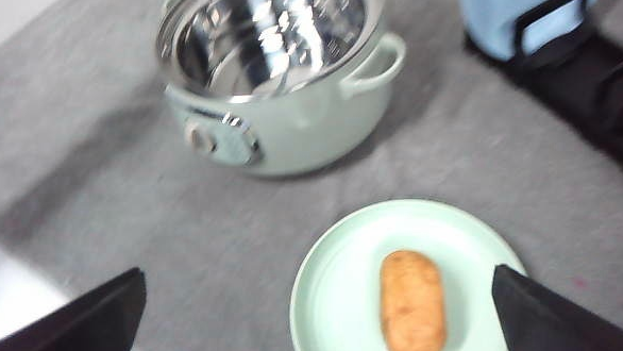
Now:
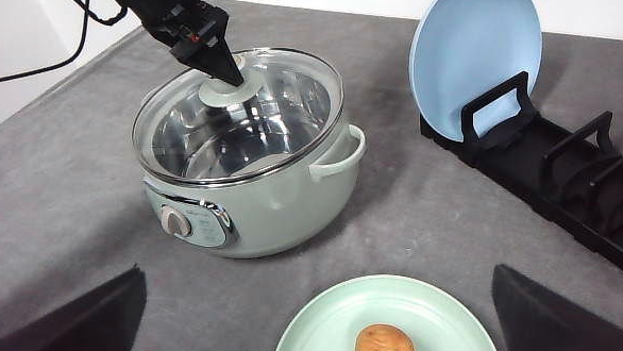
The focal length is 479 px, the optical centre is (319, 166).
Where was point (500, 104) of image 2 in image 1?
[555, 18]
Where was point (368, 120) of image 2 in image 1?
[406, 33]
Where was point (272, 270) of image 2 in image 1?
[298, 190]
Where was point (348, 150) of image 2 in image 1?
[382, 66]
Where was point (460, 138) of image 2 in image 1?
[508, 55]
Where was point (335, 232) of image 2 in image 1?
[364, 153]
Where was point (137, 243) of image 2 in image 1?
[162, 155]
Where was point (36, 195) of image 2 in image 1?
[61, 102]
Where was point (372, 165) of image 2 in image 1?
[408, 83]
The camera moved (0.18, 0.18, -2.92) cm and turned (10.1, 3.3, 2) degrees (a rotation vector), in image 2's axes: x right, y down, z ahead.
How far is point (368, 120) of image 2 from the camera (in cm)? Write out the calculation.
Match in image 1: (406, 33)
Lens distortion: small
Corrected for the turn = (406, 33) rotated by (-10.1, -3.3, -2) degrees = (372, 119)
Disparity in x = 372 − 368 = 4 px, too small to triangulate
Depth ≈ 70.3 cm
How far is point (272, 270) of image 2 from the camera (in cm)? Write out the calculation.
Match in image 1: (298, 190)
Lens distortion: small
Corrected for the turn = (298, 190) rotated by (-10.1, -3.3, -2) degrees = (272, 278)
Disparity in y = 278 − 270 = 8 px, too small to triangulate
Depth ≈ 54.3 cm
